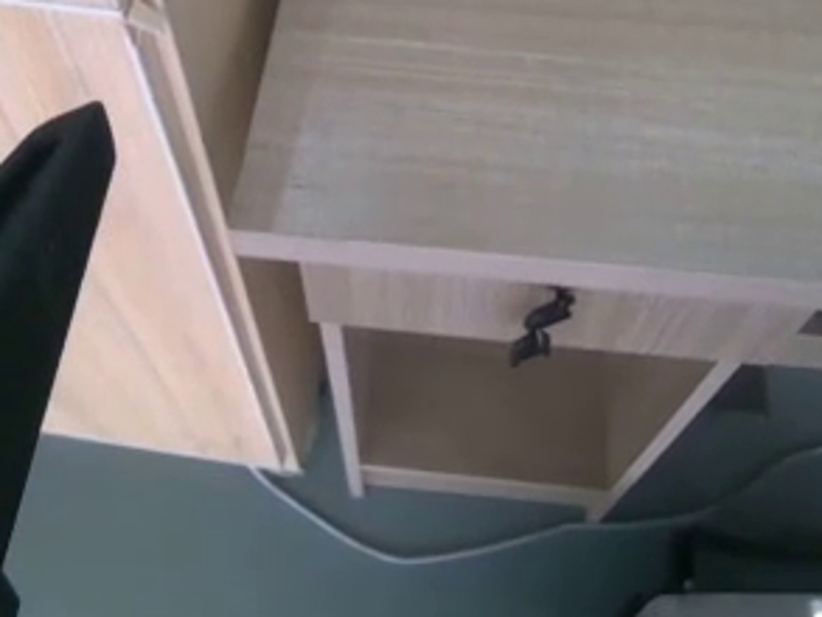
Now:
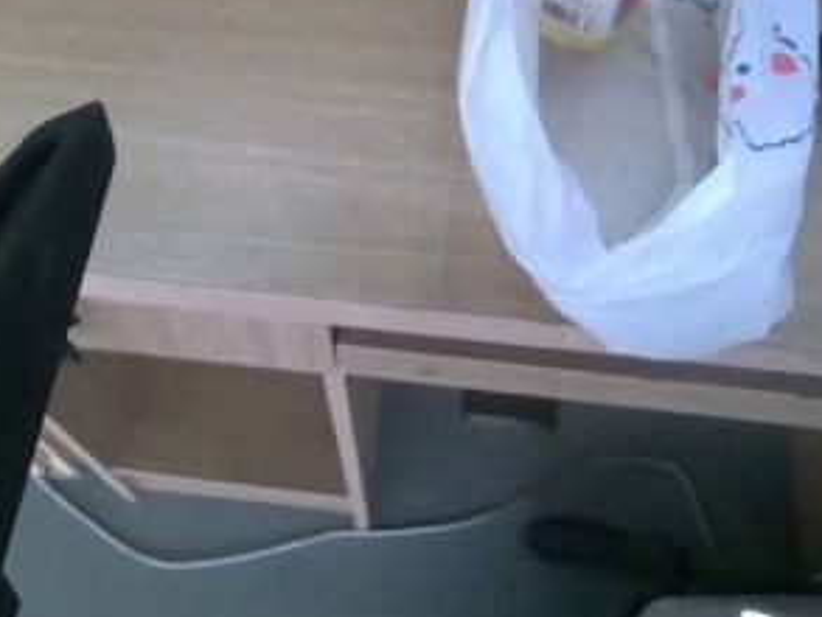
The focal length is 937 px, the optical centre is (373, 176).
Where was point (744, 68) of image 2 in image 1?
out of view
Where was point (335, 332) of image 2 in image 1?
[814, 317]
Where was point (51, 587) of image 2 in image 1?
[288, 585]
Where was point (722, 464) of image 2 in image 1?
out of view
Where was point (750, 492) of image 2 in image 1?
out of view
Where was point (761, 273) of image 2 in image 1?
out of view
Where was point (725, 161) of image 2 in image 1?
out of view
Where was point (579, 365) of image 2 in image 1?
out of view
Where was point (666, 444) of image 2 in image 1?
out of view
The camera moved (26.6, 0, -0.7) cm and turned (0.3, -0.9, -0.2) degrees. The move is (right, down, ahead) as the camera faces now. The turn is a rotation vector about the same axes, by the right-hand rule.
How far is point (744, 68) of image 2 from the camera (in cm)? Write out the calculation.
In image 1: out of view, so can't triangulate
Depth by eye: about 38.5 cm
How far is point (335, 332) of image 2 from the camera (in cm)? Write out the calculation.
In image 1: (814, 317)
Lens distortion: small
With the camera's turn undone = (814, 317) rotated by (-0.3, 0.9, 0.2) degrees = (832, 325)
Parallax in x = 832 - 335 = 497 px
Pixels from centre = 832 - 373 = 459 px
Depth = (focal length * move right - pixels from centre * move ahead) / parallax = (937 * 26.6 - 459 * (-0.7)) / 497 = (24924.2 - (-321.3)) / 497 = 25245.5 / 497 = 50.8 cm
